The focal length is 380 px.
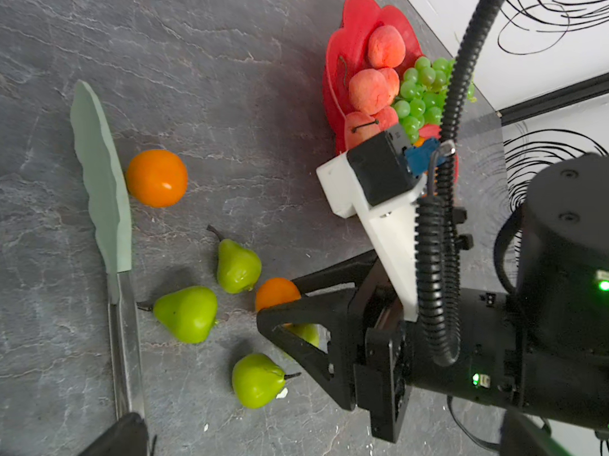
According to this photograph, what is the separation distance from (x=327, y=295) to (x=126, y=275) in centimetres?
11.0

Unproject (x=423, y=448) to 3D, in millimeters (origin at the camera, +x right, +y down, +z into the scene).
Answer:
(133, 226, 421)

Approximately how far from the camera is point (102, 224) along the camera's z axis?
0.21 metres

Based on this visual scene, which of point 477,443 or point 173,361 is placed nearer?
point 173,361

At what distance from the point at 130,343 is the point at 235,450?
0.356 feet

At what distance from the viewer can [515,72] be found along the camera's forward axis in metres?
0.76

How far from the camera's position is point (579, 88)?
0.77 m

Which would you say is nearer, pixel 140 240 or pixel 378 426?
pixel 378 426

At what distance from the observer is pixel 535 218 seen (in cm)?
13.8

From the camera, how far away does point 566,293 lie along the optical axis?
0.454 feet

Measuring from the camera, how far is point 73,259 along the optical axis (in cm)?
20.6

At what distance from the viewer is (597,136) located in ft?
2.48

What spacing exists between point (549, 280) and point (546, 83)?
835 millimetres

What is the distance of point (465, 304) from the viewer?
0.653ft

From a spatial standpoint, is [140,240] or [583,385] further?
[140,240]

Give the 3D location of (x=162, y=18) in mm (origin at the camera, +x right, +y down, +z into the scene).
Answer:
(-97, -137, 262)

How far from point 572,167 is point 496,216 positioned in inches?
24.86

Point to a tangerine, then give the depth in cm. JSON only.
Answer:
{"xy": [276, 293], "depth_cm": 26.6}
